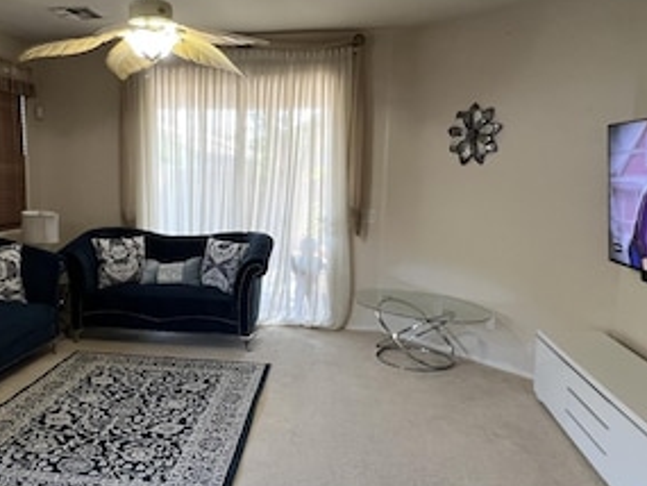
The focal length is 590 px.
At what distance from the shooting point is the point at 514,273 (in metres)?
4.32

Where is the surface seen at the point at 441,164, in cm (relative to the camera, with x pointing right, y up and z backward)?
(87, 60, -478)

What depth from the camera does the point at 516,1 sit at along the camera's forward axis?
4.17 metres

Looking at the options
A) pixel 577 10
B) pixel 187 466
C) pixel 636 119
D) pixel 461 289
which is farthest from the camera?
pixel 461 289

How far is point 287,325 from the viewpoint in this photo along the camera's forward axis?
205 inches

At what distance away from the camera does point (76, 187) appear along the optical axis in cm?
535

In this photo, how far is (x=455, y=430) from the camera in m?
3.30

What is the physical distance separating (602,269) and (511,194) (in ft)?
2.69

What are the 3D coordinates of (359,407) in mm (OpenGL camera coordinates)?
(182, -972, -3519)

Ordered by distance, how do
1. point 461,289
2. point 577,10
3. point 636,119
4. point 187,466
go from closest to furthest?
point 187,466 → point 636,119 → point 577,10 → point 461,289

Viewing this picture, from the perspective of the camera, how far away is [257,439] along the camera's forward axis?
9.89ft

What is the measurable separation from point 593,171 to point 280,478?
2.61m

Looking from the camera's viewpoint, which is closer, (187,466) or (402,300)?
(187,466)

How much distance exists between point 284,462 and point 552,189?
8.15 ft

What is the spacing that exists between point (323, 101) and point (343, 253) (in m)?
1.28

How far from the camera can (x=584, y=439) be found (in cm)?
301

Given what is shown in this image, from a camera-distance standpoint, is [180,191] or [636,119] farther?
[180,191]

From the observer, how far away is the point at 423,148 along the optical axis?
488 centimetres

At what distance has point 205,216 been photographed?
5227 mm

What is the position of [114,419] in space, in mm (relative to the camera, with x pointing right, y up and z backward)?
(-1149, -956, -3065)

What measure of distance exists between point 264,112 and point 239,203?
2.65 feet

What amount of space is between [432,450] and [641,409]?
96 centimetres
